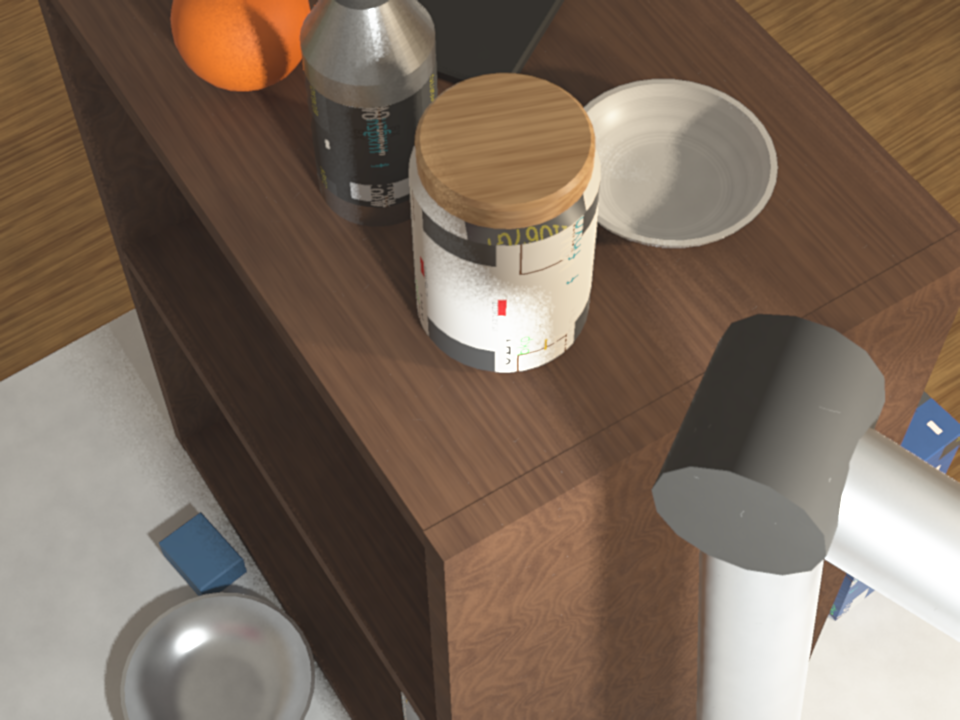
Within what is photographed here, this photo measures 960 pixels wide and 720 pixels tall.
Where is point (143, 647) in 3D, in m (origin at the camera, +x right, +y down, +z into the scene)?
(-0.248, 0.212, 1.203)

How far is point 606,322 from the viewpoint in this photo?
29.66 inches

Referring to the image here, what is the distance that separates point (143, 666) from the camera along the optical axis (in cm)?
120.2

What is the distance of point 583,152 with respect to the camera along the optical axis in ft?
2.143

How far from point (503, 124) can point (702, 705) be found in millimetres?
263

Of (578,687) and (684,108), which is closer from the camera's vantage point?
(684,108)

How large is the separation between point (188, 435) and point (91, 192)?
1.039 metres

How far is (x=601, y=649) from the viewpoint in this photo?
0.895 meters

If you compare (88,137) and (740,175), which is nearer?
(740,175)

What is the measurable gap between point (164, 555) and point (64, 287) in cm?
98.8

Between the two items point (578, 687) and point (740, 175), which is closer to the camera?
point (740, 175)

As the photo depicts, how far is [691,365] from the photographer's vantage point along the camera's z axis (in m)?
0.740

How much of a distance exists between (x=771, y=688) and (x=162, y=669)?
665 mm

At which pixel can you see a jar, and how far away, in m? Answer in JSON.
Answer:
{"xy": [504, 220], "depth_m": 0.644}

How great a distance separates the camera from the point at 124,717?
3.834 feet

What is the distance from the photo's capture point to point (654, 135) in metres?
0.808

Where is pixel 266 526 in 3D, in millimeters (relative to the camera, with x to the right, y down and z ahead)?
(-166, 129, 1268)

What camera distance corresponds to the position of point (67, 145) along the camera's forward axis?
2.305 meters
